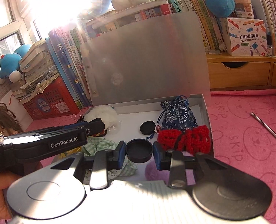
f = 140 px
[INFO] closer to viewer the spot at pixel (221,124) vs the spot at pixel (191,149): the spot at pixel (191,149)
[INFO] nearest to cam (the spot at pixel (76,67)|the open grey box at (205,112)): the open grey box at (205,112)
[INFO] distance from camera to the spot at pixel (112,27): 29.8 cm
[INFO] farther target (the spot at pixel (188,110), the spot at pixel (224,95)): the spot at pixel (224,95)
